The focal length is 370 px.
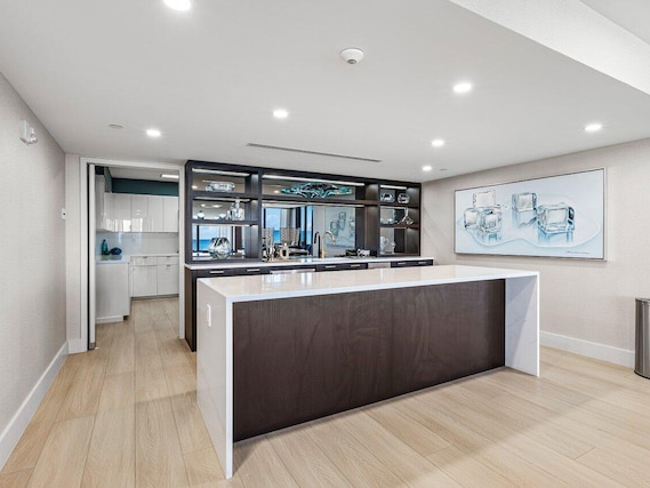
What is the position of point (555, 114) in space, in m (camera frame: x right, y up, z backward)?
(1.74, 0.97, -2.73)

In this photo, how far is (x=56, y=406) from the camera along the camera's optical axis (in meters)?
2.75

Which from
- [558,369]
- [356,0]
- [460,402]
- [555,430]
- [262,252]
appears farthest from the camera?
[262,252]

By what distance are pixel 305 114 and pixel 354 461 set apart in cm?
234

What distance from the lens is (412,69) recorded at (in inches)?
79.6

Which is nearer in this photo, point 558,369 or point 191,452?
point 191,452

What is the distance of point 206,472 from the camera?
1.95 metres

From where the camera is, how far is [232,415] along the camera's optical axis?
80.8 inches

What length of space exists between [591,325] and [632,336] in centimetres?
37

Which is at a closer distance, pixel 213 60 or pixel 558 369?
pixel 213 60

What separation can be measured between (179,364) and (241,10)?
127 inches

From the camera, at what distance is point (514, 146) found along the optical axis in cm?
371

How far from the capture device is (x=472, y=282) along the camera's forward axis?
3.23 meters

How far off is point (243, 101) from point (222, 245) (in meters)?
2.70

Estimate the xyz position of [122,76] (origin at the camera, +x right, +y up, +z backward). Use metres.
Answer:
(-1.16, 0.97, -2.13)

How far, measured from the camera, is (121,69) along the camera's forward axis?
2.04 m

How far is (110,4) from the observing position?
1471 mm

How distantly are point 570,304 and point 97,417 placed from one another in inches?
179

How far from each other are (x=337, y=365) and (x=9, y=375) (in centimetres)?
198

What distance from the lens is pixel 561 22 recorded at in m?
1.81

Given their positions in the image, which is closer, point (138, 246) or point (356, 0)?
point (356, 0)

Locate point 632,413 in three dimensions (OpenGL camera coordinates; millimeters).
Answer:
(2171, -1193, -2547)

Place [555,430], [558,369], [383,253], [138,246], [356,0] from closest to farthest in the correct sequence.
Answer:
[356,0] < [555,430] < [558,369] < [383,253] < [138,246]
